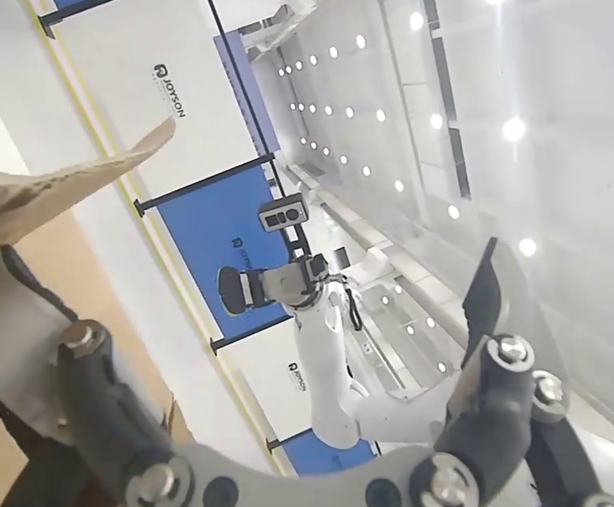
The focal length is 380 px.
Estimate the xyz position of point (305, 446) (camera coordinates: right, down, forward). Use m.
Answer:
(-0.013, 1.948, 3.958)

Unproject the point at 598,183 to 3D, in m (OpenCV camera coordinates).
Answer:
(3.097, -0.736, 3.918)

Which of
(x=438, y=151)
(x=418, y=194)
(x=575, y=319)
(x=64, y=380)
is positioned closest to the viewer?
(x=64, y=380)

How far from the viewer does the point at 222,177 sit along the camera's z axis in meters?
3.022

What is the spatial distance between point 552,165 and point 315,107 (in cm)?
468.1

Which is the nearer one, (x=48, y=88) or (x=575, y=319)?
(x=48, y=88)

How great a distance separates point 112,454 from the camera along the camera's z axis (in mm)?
69

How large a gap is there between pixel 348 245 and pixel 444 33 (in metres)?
3.923

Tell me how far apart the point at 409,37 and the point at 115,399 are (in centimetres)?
643.8

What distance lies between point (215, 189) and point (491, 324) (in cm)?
310.2

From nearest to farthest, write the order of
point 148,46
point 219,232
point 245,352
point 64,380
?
1. point 64,380
2. point 148,46
3. point 219,232
4. point 245,352

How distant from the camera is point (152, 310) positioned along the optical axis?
8.597ft

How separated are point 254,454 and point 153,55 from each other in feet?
11.582

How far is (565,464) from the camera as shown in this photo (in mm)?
78

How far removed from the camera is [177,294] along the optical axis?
3252 millimetres

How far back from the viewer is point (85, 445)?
71 millimetres

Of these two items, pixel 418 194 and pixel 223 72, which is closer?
pixel 223 72

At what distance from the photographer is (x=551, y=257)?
480.0 cm

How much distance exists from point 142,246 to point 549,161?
443.8cm

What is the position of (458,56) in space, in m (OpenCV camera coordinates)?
(2.015, -2.613, 4.848)

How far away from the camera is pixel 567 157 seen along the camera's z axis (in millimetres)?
4098

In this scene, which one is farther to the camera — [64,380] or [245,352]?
[245,352]

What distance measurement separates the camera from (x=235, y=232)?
10.622ft
